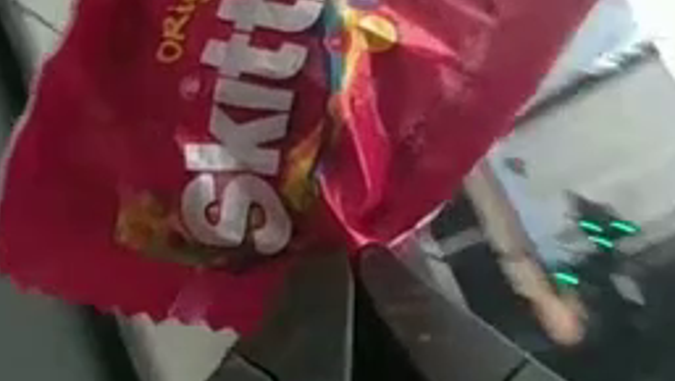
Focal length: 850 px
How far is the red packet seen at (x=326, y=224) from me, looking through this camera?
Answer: 11.5cm.
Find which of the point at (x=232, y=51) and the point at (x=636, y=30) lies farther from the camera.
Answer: The point at (x=636, y=30).
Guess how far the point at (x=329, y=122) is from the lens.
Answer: 11.6cm.
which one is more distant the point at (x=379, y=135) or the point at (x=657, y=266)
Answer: The point at (x=657, y=266).
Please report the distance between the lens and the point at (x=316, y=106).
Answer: 11.6cm.
